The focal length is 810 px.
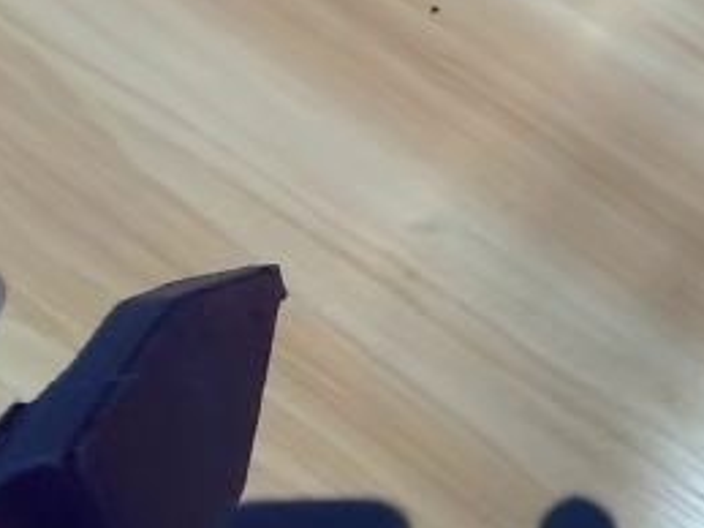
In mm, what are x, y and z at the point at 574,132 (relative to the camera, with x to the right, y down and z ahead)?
(87, -54, 317)

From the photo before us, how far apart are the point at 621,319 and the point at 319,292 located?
0.121 metres

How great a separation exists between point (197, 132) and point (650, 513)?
0.241m

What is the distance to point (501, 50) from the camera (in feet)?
1.093

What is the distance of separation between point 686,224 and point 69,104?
10.39 inches

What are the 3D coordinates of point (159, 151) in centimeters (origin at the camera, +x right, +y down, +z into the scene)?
(-7.7, -4.6, 37.2)

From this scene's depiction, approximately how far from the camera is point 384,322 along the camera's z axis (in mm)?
329

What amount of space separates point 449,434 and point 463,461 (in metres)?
0.012

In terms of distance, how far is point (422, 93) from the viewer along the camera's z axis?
34.0cm

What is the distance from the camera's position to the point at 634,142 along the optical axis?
0.309m

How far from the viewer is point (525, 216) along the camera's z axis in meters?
0.318

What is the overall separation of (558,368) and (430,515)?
0.075 m

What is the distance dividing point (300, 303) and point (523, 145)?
0.360ft

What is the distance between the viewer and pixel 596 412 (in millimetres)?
296

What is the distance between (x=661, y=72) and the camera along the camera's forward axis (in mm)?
310

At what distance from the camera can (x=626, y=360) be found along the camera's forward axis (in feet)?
0.970

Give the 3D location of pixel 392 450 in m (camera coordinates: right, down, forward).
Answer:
(0.015, 0.073, 0.319)

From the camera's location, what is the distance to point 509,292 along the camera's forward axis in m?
0.315
